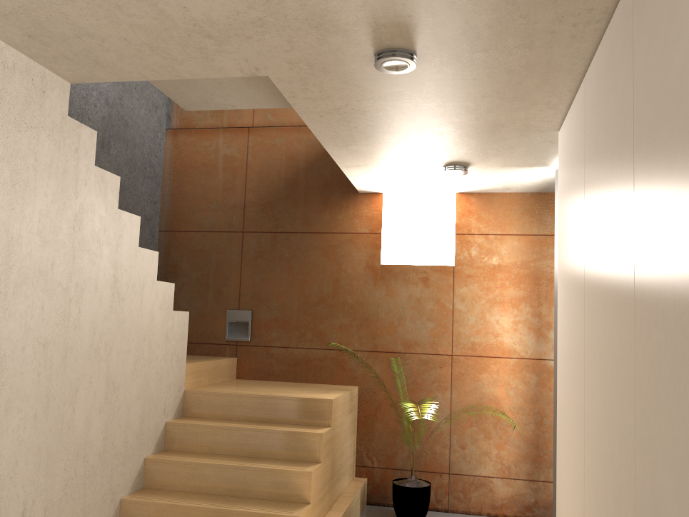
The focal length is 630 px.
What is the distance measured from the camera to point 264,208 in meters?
5.46

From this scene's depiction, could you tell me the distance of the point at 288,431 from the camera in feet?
12.9

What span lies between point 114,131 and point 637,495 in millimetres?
4400

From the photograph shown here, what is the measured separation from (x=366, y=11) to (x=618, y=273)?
4.08 ft

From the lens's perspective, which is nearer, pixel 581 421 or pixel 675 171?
pixel 675 171

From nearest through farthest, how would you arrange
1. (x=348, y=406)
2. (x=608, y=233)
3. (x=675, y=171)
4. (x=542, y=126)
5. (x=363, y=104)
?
(x=675, y=171), (x=608, y=233), (x=363, y=104), (x=542, y=126), (x=348, y=406)

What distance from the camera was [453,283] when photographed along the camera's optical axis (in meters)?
5.09

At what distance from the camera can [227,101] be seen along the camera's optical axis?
410cm

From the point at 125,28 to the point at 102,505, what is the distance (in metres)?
2.45

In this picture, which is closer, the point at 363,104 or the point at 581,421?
the point at 581,421

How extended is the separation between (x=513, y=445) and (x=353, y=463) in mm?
1243

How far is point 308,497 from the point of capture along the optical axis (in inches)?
143

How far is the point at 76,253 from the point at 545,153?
9.13ft

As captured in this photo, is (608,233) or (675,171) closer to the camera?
(675,171)

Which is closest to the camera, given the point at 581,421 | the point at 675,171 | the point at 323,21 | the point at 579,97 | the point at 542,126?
the point at 675,171

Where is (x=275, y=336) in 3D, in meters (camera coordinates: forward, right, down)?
(5.32, -0.58, 0.66)

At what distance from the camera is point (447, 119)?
338 cm

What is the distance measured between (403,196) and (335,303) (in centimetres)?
108

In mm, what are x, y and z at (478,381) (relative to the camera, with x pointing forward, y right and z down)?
(4966, 1054, 967)

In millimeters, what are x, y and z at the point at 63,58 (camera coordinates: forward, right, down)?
(2771, -1226, -875)

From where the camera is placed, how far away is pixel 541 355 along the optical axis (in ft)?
16.1

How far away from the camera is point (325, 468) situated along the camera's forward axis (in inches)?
157

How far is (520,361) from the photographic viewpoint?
492 centimetres
